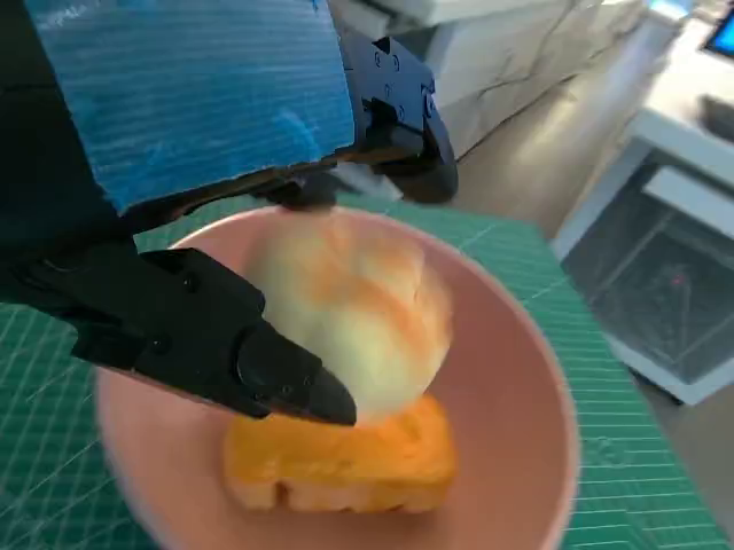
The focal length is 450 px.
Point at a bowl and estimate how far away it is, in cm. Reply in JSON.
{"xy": [500, 390], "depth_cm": 24.5}
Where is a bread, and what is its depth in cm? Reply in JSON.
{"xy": [396, 463], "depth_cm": 20.9}
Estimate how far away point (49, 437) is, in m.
0.222
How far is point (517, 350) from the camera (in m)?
0.246
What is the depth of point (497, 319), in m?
0.256
